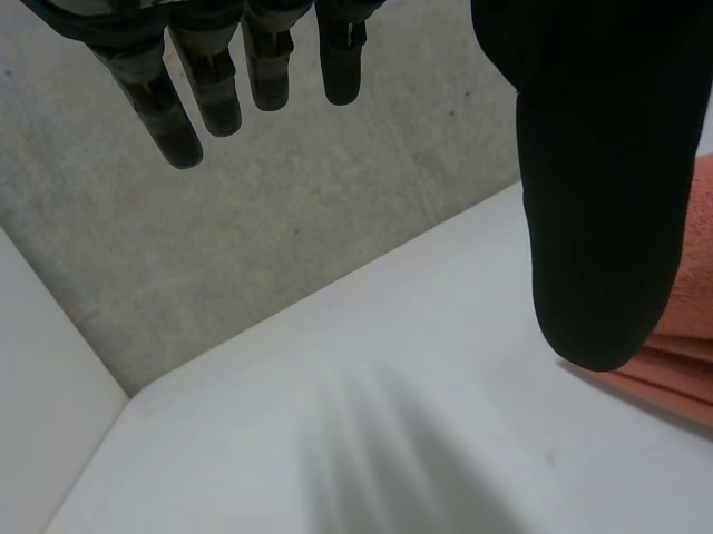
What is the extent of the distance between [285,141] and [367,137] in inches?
4.99

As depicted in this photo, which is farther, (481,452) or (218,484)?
(218,484)

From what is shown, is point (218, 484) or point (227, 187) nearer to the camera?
point (218, 484)

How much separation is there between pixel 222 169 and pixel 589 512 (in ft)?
2.014

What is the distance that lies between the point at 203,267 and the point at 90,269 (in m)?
0.162

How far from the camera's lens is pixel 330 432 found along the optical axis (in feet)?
1.129

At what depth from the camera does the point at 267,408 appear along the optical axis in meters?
0.428

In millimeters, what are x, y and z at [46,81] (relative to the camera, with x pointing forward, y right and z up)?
(592, -425, 259)

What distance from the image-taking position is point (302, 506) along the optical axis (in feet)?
0.938

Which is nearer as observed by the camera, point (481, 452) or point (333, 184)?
point (481, 452)

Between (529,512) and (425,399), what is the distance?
0.407 ft

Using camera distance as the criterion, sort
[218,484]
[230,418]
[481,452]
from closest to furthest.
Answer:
[481,452] < [218,484] < [230,418]

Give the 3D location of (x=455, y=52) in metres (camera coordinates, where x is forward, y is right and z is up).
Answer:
(0.685, 0.154, 0.344)

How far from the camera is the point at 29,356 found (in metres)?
0.527

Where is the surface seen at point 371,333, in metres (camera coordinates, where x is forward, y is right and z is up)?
(0.470, 0.015, -0.067)

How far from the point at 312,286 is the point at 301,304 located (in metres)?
0.040

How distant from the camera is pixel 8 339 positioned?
0.511 meters

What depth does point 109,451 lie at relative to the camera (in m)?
0.524

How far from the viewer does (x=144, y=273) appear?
2.181 feet

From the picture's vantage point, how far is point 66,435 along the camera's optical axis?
0.513 metres

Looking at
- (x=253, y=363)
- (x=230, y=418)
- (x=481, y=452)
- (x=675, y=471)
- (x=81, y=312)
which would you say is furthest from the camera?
(x=81, y=312)

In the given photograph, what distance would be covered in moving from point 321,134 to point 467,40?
0.275 meters

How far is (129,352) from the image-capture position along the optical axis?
0.684 meters
